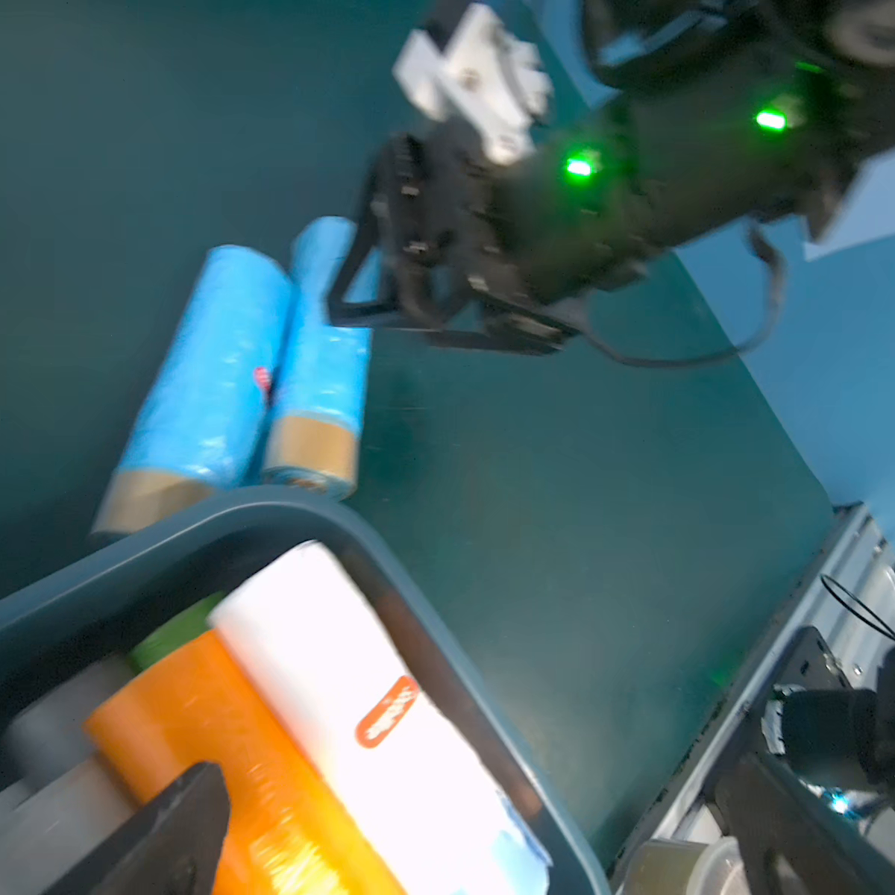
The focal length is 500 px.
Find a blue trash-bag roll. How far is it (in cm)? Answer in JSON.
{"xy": [312, 449], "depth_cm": 23.7}
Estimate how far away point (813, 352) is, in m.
0.499
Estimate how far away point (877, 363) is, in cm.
47.1
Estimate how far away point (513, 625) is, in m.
0.304
